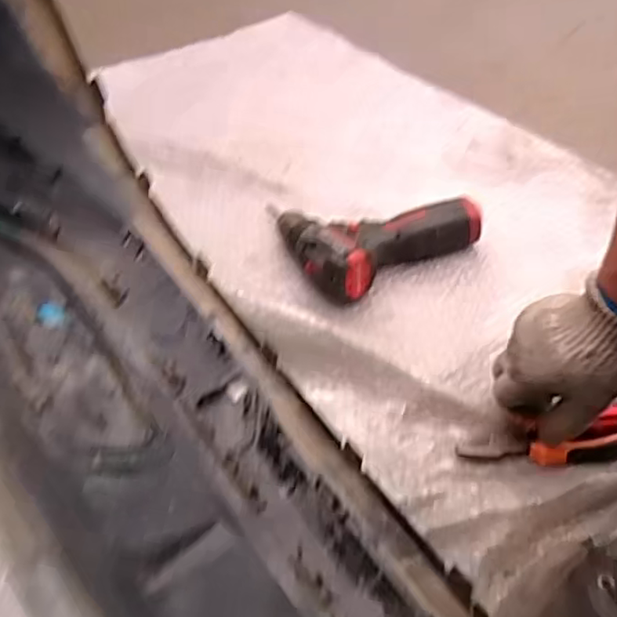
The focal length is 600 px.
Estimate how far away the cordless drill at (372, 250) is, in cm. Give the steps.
Opposite edges: (281, 239), (482, 228)
Actual span ~ 23.2 cm
Span in pixels = sqrt((482 - 281)**2 + (239 - 228)**2) = 201 px
Distance from the camera = focal length * actual span / span in pixels = 600 * 23.2 / 201 = 69.3 cm
